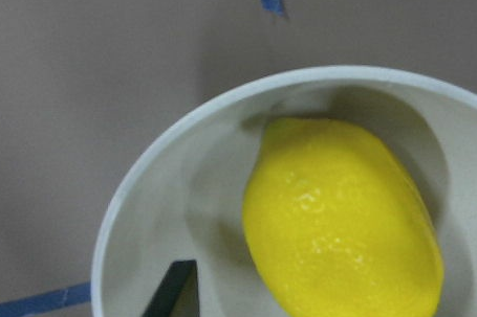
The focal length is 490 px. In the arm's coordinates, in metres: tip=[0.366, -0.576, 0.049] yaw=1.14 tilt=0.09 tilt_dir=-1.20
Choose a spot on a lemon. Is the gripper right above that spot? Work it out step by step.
Lemon: pixel (341, 230)
Going straight down, the gripper lands at: (341, 269)
Offset right in the picture ≈ 0.000 m
Offset up in the picture ≈ 0.019 m
Picture right, in the arm's axes = (cos(yaw), sin(yaw)) = (cos(1.14), sin(1.14)) = (0.418, 0.909)
Picture up, in the arm's axes = (-sin(yaw), cos(yaw)) = (-0.909, 0.418)
Move = offset right · picture right + offset up · picture up = 0.000 · (0.418, 0.909) + 0.019 · (-0.909, 0.418) = (-0.017, 0.008) m
Goal = tip + move = (0.366, -0.576) + (-0.017, 0.008) = (0.349, -0.568) m
Distance to move = √((-0.017)² + 0.008²) = 0.019 m
Lined up (within 0.02 m)? 0.019 < 0.02, so yes
